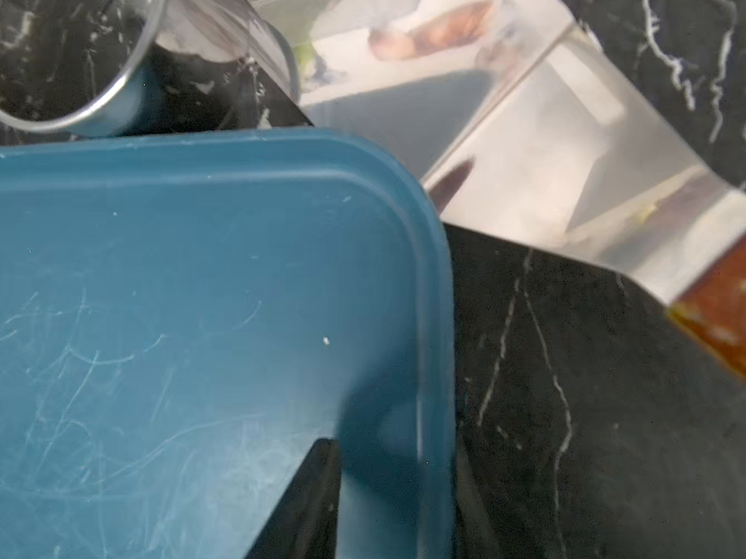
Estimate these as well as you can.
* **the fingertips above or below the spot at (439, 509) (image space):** above
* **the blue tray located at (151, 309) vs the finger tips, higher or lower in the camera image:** higher
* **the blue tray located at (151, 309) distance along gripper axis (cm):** 3.0
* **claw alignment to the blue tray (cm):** 7.4 to the left, 2.0 up
